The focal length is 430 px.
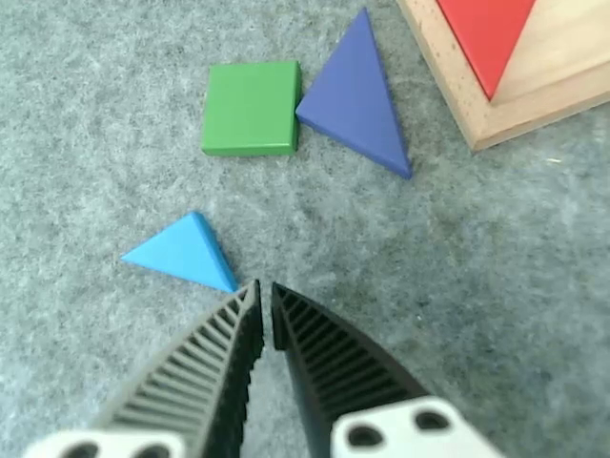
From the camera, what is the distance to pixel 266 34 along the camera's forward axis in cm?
17.6

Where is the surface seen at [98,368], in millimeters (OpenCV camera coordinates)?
(-70, 52, 156)

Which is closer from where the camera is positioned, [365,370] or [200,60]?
[365,370]

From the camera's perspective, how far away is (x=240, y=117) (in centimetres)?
16.1

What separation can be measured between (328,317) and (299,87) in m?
0.094

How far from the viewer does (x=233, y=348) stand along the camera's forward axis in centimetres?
9.7

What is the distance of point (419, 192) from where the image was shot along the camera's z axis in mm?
148

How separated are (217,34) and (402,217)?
10.7 cm

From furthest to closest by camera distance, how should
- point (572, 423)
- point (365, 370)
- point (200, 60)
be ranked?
point (200, 60) > point (572, 423) > point (365, 370)

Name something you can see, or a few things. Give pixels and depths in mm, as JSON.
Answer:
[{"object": "green square", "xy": [251, 107], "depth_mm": 161}, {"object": "light blue triangle", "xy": [184, 251], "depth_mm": 149}, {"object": "dark blue triangle", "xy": [358, 96], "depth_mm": 155}]

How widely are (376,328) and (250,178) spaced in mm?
69

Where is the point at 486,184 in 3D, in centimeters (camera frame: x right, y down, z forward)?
(6.4, -1.3, 14.4)

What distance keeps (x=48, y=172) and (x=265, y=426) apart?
129mm

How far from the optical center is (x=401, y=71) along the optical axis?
0.161 meters

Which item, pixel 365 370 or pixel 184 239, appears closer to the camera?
pixel 365 370

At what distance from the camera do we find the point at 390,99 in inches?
5.99

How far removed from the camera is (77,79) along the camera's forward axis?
0.605ft

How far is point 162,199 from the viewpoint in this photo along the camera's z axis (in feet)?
0.542
